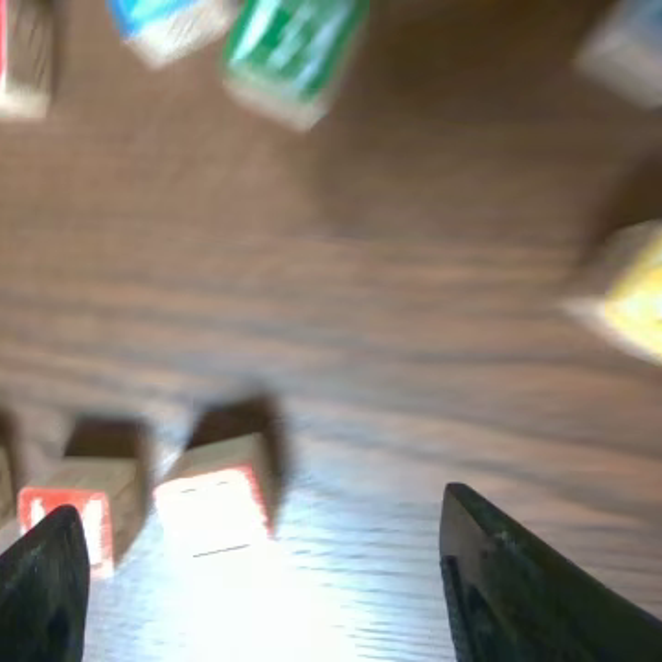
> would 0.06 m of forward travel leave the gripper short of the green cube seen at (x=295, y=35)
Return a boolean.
true
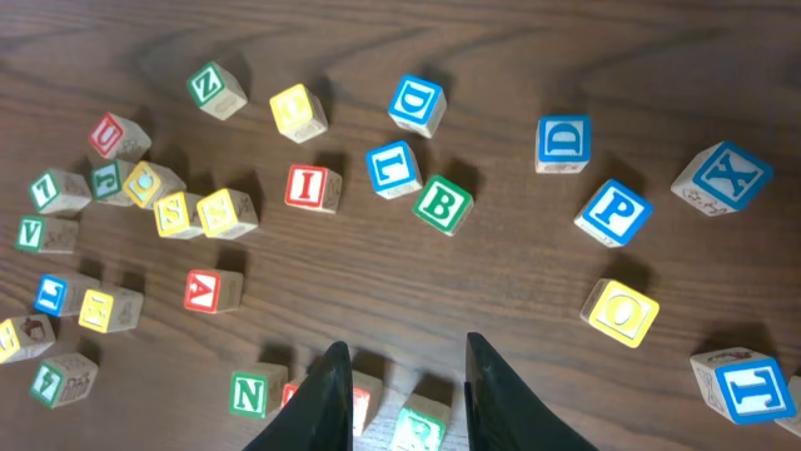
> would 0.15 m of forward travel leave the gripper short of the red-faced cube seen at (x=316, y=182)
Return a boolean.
true
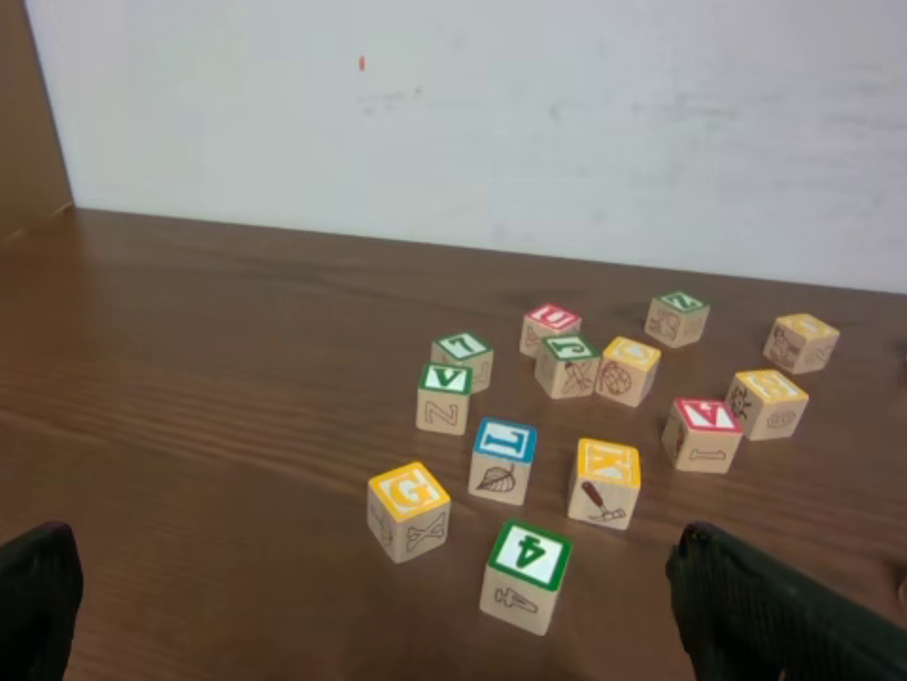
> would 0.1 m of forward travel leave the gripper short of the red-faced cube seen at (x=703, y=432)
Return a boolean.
true
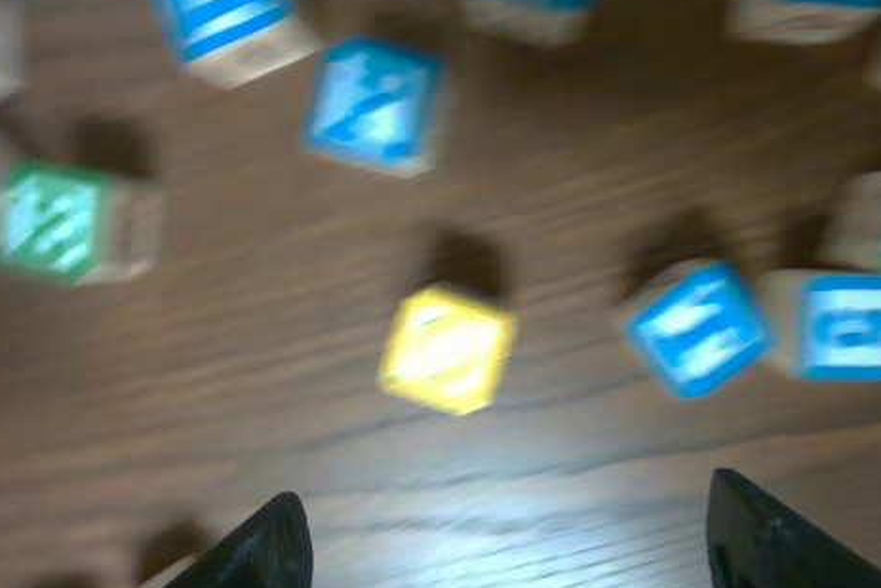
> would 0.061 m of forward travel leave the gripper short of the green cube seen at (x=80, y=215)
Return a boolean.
true
